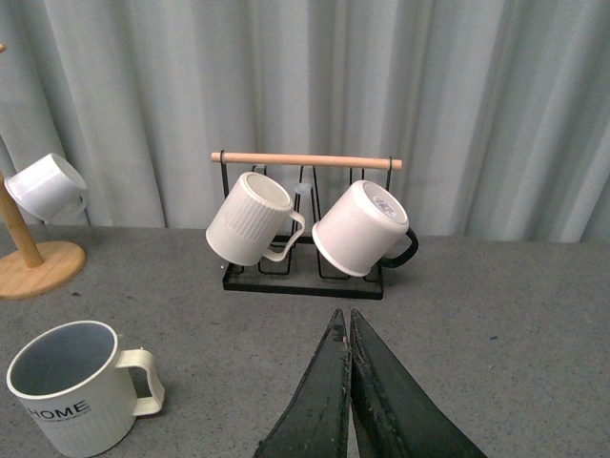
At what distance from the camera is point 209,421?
371 millimetres

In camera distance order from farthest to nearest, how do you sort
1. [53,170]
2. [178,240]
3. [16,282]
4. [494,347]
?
[178,240]
[16,282]
[53,170]
[494,347]

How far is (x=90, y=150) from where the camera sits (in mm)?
604

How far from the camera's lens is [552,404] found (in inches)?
15.20

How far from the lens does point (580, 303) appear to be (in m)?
0.518

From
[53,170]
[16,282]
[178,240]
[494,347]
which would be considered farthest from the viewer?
[178,240]

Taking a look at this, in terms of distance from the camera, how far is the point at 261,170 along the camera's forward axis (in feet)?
1.807

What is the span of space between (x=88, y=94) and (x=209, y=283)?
0.329 m

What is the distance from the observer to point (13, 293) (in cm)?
52.3

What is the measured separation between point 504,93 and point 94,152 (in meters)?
0.652

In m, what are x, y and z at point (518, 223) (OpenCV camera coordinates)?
(0.369, -0.017, 0.654)

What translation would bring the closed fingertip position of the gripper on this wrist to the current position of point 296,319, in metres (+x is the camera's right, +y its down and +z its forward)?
(-0.019, 0.088, 0.393)

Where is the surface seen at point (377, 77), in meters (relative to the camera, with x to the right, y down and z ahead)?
(0.106, -0.228, 0.552)

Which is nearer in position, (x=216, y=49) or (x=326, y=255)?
(x=326, y=255)

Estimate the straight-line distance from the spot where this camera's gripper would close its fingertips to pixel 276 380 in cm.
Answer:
34.3

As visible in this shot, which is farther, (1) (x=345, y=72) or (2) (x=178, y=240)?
(2) (x=178, y=240)

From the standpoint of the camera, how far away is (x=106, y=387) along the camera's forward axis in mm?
313

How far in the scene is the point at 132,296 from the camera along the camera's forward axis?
53.0 cm

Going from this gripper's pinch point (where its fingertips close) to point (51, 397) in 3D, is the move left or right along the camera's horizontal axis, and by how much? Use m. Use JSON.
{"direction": "left", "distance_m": 0.200}

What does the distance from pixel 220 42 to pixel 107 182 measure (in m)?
0.306

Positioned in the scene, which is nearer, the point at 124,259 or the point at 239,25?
the point at 239,25

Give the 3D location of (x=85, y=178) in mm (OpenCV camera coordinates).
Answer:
(-382, -95, 654)

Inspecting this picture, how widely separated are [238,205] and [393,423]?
16.16 inches

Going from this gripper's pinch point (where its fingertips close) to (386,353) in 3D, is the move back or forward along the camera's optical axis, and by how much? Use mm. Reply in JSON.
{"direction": "back", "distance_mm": 20}

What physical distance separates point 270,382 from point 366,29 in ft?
1.579

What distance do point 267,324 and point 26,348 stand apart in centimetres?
25.1

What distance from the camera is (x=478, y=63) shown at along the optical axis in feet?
1.730
